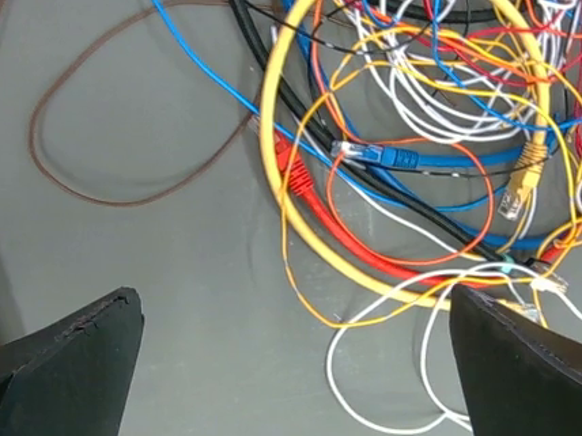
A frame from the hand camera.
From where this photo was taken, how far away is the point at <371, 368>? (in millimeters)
287
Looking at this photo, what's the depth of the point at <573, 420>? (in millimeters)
82
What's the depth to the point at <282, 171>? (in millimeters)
257
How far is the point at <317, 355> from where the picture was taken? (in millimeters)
277
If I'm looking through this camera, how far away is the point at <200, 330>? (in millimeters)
259
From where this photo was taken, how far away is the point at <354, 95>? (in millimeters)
268
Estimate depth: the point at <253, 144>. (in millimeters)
258
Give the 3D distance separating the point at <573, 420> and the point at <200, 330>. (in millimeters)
199
